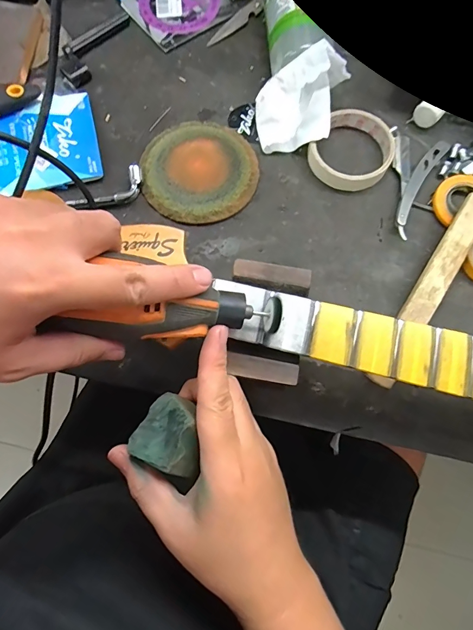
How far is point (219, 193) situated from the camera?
36.4 centimetres

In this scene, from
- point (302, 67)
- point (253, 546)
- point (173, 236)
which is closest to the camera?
point (253, 546)

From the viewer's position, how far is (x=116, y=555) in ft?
1.022

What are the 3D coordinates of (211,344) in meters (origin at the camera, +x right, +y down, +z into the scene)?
(-0.016, 0.019, 0.237)

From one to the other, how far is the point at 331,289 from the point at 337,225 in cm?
6.8

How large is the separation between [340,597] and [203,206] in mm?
424

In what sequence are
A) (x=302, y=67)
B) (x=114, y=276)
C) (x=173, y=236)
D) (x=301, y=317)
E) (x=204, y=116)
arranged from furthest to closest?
1. (x=204, y=116)
2. (x=302, y=67)
3. (x=173, y=236)
4. (x=301, y=317)
5. (x=114, y=276)

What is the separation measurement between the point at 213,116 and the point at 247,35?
0.123 m

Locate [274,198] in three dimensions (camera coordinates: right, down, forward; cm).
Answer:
(3.9, -11.9, 37.4)

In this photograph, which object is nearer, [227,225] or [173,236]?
[173,236]

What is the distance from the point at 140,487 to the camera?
24.1 centimetres

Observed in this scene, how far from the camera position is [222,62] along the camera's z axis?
42.3 cm

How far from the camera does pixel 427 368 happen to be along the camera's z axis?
263 millimetres

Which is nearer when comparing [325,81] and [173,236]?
[173,236]

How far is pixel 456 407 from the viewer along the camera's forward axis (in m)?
0.313

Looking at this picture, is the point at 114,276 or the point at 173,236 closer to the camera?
the point at 114,276

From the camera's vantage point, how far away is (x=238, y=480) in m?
0.227

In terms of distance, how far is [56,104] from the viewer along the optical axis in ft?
1.275

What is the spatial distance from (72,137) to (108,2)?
0.201 metres

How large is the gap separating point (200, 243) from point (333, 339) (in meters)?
0.167

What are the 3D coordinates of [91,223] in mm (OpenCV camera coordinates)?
(-79, -50, 198)

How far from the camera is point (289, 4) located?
358 millimetres

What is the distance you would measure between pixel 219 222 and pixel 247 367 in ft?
0.540
